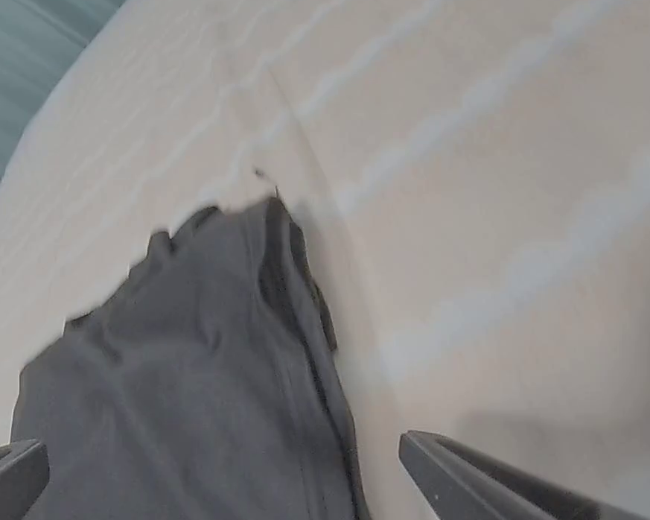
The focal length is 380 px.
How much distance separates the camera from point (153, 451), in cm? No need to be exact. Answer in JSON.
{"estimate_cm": 17}

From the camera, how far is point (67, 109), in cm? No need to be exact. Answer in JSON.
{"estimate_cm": 72}

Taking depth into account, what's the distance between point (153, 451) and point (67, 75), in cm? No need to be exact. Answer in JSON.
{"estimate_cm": 135}

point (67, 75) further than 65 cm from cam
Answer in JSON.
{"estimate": true}

